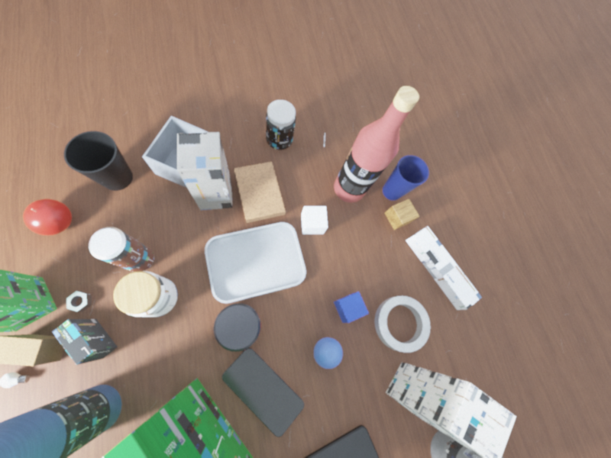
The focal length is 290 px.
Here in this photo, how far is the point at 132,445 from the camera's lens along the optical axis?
0.269m

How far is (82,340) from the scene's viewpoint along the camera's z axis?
46.0 cm

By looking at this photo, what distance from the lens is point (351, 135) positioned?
0.738 metres

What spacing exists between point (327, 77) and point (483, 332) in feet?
2.371

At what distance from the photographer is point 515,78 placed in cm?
87.5

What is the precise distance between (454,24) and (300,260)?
2.941ft

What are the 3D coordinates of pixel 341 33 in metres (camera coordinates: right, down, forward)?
(0.104, -0.560, 0.838)

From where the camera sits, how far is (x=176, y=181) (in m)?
0.630

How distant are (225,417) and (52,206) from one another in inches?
19.54

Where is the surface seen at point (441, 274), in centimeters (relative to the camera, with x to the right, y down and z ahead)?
(28.7, 9.6, 62.1)

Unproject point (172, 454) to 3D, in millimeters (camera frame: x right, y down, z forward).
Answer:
(-139, 235, 306)

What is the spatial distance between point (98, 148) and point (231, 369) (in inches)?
19.69

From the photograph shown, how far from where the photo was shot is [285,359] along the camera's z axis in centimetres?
56.4

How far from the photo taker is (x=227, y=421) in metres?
0.521

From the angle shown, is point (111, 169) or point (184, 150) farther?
point (111, 169)

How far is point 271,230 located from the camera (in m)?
0.634

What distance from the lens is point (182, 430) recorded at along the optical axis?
0.358 metres

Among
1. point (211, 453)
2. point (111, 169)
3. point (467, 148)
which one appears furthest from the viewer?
point (467, 148)

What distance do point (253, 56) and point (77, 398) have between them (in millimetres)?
806

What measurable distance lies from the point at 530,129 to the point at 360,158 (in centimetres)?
63.1

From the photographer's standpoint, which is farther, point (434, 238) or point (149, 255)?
point (434, 238)

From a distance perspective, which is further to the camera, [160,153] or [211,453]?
[160,153]

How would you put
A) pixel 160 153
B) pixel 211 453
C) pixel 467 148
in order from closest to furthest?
pixel 211 453 → pixel 160 153 → pixel 467 148
